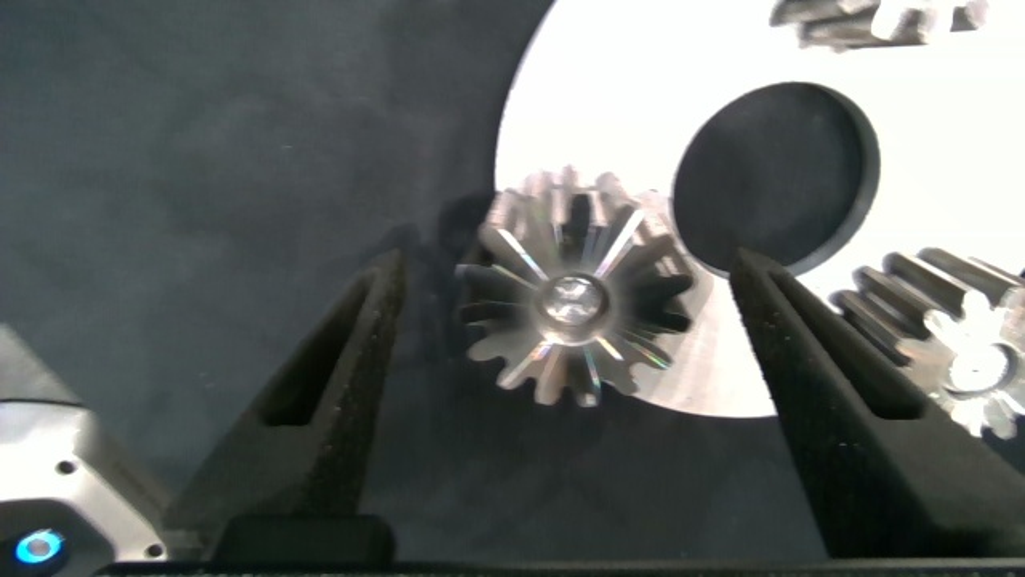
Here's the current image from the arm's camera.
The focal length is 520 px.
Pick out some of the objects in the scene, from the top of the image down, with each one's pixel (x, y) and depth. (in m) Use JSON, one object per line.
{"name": "white round plate", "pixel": [622, 87], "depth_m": 0.119}
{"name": "silver metal gear", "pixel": [577, 287], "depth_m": 0.112}
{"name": "silver metal gear", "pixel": [953, 326], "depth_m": 0.110}

